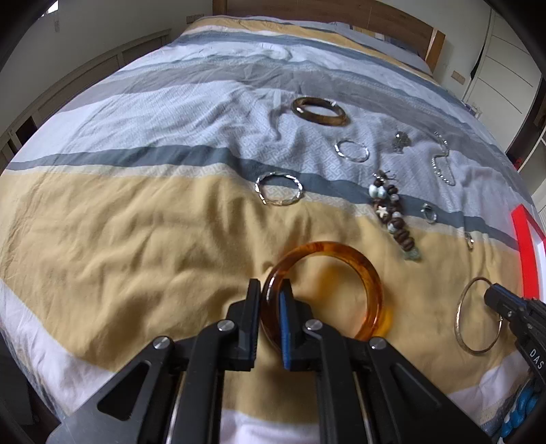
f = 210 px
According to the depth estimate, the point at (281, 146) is 195 mm from the camera.
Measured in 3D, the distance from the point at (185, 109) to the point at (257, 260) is 222 mm.
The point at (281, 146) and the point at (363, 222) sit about 106 mm from each other.
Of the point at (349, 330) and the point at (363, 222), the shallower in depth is the point at (349, 330).
